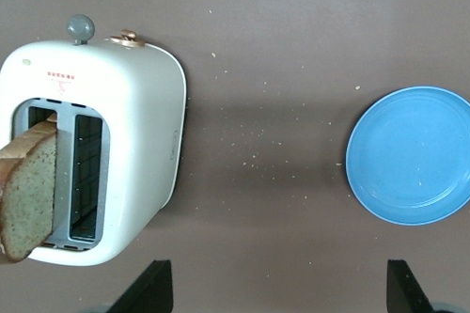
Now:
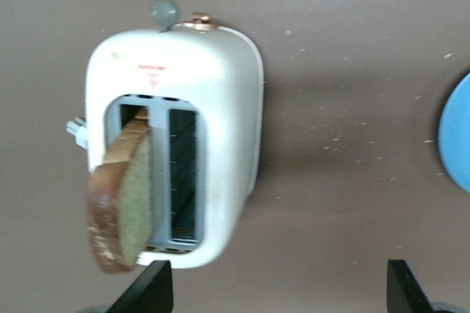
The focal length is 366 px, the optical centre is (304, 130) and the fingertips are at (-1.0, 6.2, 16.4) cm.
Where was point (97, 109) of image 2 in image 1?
[6, 109]
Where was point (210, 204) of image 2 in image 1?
[109, 205]
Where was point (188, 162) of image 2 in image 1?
[97, 165]
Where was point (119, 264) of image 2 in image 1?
[4, 254]
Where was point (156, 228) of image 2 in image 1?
[57, 226]
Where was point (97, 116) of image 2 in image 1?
[6, 115]
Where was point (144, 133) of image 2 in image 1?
[50, 134]
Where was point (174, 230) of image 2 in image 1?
[76, 229]
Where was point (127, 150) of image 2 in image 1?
[25, 148]
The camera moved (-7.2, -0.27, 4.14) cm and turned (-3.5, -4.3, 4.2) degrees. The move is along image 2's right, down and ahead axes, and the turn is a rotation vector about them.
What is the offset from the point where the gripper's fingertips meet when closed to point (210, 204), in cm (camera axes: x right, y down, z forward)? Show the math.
In image 1: (109, 205)
Lens distortion: small
With the camera's turn undone = (109, 205) rotated by (3.5, 4.3, -4.2) degrees = (150, 192)
Shift in x = 150 - 210 = -60 px
Pixels from centre = 150 - 304 = -154 px
Depth = (focal length * move right - pixels from centre * move ahead) / shift = (366 * (-7.2) - (-154) * 4.14) / (-60) = (-2635.2 - (-637.56)) / (-60) = -1997.64 / (-60) = 33.3 cm
Right of the camera = (x - centre x) * depth / focal length = (210 - 304) * 33.3 / 366 = -8.6 cm
Down from the camera = (y - centre y) * depth / focal length = (204 - 130) * 33.3 / 366 = 6.7 cm
Offset = (right, down, depth) - fingertips = (-8.6, 6.7, 33.3) - (-1.0, 6.2, 16.4) = (-7.6, 0.5, 16.9) cm
Between the fingers? no
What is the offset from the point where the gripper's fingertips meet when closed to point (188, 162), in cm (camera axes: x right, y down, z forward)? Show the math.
In image 1: (97, 165)
Lens distortion: small
With the camera's turn undone = (97, 165) rotated by (3.5, 4.3, -4.2) degrees = (135, 155)
Shift in x = 135 - 188 = -53 px
Pixels from centre = 135 - 304 = -169 px
Depth = (focal length * move right - pixels from centre * move ahead) / shift = (366 * (-7.2) - (-169) * 4.14) / (-53) = (-2635.2 - (-699.66)) / (-53) = -1935.54 / (-53) = 36.5 cm
Right of the camera = (x - centre x) * depth / focal length = (188 - 304) * 36.5 / 366 = -11.6 cm
Down from the camera = (y - centre y) * depth / focal length = (162 - 130) * 36.5 / 366 = 3.2 cm
Offset = (right, down, depth) - fingertips = (-11.6, 3.2, 36.5) - (-1.0, 6.2, 16.4) = (-10.6, -3.0, 20.1) cm
Between the fingers? no
